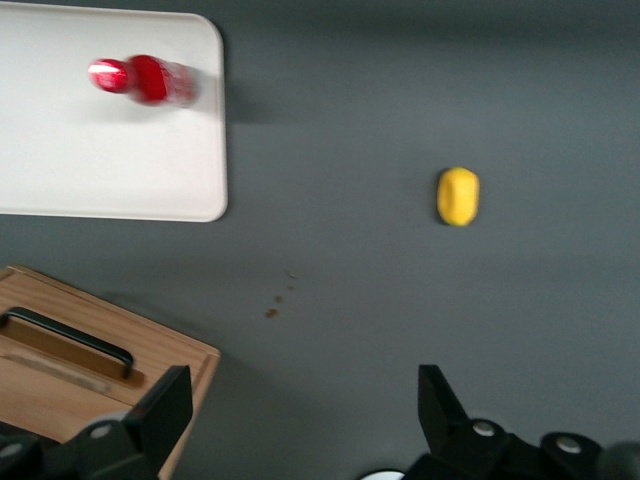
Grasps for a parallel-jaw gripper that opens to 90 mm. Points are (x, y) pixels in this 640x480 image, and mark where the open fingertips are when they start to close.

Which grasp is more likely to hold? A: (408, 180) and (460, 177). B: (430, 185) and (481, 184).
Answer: B

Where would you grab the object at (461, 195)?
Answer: [[429, 205], [481, 194]]

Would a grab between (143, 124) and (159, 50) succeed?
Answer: No

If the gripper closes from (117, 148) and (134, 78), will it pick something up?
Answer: No

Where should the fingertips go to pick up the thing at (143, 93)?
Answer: [[114, 40], [138, 113]]

